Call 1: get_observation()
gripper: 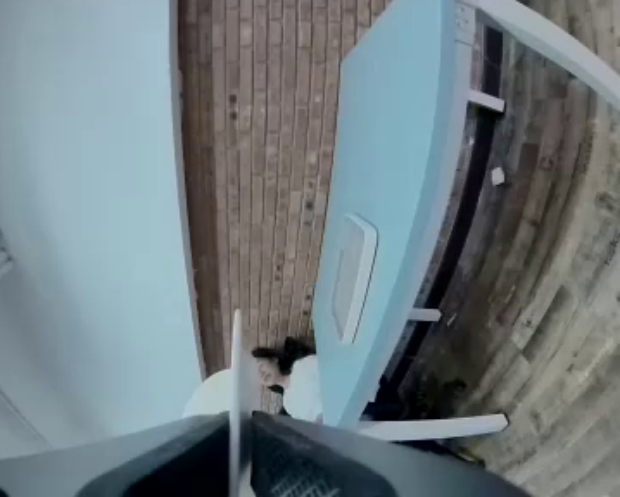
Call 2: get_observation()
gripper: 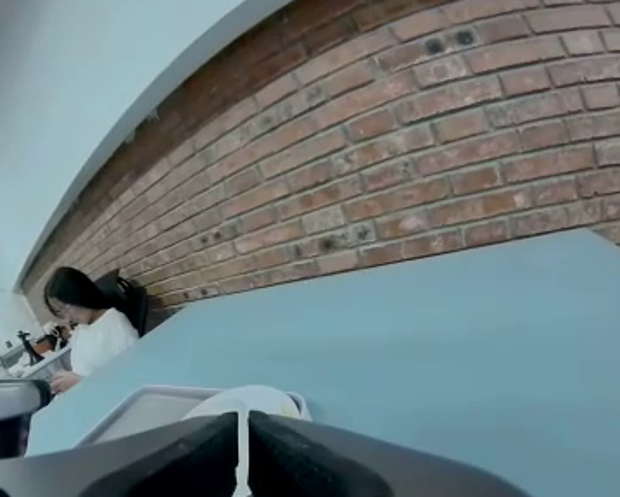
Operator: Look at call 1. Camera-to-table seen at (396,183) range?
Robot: 52.4 centimetres
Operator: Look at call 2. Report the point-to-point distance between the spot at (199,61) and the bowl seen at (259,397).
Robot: 78.8 centimetres
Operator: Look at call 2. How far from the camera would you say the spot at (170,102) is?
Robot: 72.9 centimetres
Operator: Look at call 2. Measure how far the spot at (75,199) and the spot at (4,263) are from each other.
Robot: 210.0 centimetres
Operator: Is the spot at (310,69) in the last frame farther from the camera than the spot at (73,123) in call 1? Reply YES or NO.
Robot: NO
